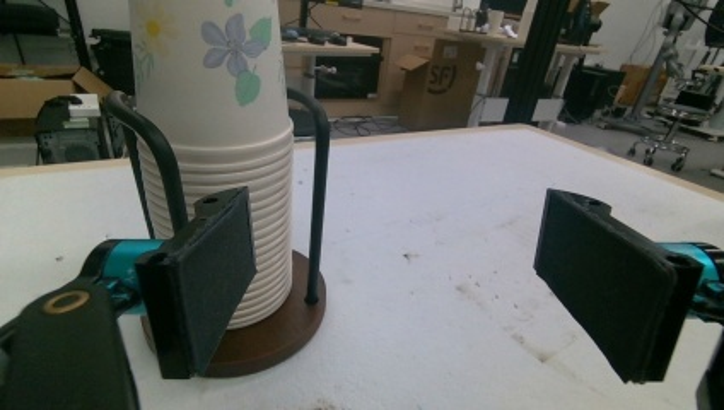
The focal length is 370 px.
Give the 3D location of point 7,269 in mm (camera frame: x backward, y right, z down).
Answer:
(-240, -231, 42)

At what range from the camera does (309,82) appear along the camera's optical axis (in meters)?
2.002

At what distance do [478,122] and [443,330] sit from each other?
7.632ft

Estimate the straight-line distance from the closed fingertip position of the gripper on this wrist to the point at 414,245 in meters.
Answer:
0.210

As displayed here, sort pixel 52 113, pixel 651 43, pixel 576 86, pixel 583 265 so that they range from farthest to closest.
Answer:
pixel 651 43
pixel 576 86
pixel 52 113
pixel 583 265

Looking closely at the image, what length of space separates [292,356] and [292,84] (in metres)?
1.975

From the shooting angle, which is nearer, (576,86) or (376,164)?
(376,164)

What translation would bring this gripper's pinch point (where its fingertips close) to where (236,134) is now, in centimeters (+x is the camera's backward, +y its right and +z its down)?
(-4.0, -6.2, -3.7)

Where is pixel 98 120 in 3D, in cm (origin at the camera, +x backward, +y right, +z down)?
(-127.3, -91.4, -29.3)

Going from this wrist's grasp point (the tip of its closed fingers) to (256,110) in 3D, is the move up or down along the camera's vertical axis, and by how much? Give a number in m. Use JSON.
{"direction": "up", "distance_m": 0.047}

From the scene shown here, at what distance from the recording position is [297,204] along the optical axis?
1.175ft

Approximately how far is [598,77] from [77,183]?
14.461 feet

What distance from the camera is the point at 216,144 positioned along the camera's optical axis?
0.499ft

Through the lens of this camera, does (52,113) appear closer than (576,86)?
Yes

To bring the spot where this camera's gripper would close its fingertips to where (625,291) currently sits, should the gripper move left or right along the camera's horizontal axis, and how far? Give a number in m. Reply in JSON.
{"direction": "right", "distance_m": 0.041}

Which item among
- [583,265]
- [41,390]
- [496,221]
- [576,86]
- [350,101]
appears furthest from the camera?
[576,86]

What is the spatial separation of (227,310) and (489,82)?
8.265 ft

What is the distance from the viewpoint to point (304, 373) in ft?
0.651

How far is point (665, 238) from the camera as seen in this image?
1.263 ft

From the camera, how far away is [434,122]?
2.804m

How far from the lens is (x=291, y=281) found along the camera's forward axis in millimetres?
230

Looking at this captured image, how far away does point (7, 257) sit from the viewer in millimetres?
249

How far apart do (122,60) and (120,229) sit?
101.31 inches

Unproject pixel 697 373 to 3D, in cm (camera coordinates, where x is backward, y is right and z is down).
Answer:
(-22.9, 20.8, 10.5)

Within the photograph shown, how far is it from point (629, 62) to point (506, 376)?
5363 mm

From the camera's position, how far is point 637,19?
4.034 meters

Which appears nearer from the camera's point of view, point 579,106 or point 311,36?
point 311,36
